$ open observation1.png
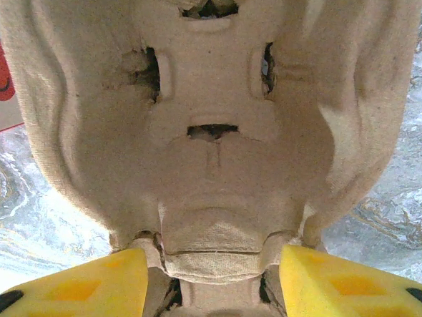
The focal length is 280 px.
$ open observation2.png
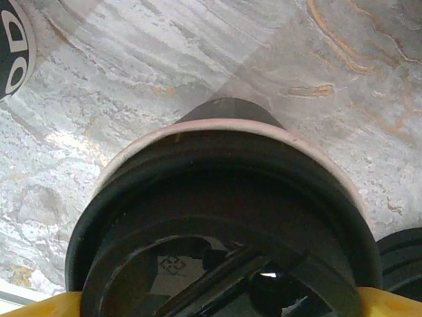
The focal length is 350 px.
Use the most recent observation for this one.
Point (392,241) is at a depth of 21 centimetres.
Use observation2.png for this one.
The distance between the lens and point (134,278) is 8 centimetres.
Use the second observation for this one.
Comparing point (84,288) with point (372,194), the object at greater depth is point (372,194).
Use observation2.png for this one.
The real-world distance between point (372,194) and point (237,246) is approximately 16 centimetres.
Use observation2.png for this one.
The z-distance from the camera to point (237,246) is 8 centimetres.
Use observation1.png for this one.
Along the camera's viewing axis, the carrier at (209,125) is 12 centimetres out.
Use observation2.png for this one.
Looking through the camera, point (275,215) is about 8 centimetres away.
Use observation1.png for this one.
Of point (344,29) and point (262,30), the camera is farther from point (262,30).
